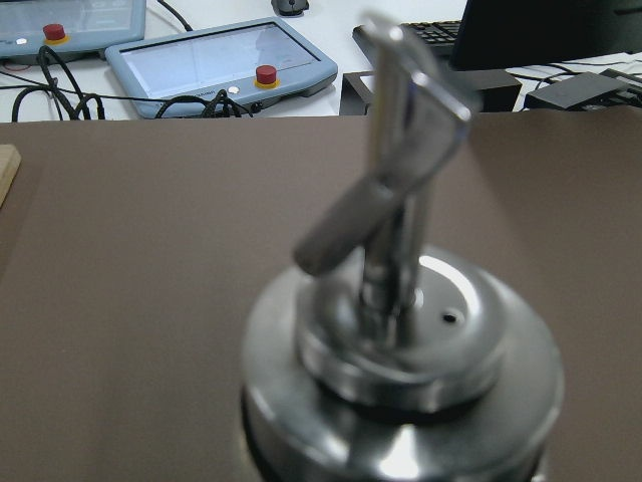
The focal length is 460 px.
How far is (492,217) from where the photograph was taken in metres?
0.375

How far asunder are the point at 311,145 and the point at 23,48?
540 millimetres

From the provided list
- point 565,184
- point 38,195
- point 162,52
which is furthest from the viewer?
point 162,52

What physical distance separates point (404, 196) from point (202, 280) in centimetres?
20.3

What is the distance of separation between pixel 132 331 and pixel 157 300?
0.084 ft

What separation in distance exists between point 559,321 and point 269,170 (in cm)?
25.0

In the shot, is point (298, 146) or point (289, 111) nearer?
point (298, 146)

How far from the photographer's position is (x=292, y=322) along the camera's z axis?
0.208 meters

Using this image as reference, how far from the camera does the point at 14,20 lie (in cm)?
75.9

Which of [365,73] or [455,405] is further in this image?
[365,73]

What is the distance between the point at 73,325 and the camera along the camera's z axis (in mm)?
282

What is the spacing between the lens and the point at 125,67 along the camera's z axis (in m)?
0.659

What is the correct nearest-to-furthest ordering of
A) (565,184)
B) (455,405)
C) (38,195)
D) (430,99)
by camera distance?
(430,99) → (455,405) → (38,195) → (565,184)

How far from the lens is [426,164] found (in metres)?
0.138

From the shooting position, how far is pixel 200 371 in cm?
26.6

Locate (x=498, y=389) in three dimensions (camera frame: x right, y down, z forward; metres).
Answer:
(0.072, 0.062, 0.191)

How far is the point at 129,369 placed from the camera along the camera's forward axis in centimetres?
26.5

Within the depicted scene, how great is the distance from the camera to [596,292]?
12.83 inches

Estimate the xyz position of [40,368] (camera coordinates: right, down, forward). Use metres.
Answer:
(-0.159, 0.073, 0.262)

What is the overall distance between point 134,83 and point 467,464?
628 mm

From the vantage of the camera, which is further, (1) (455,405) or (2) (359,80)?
(2) (359,80)

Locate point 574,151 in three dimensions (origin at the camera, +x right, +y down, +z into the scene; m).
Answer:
(0.243, -0.085, 0.447)

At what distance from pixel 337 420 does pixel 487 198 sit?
0.270 meters
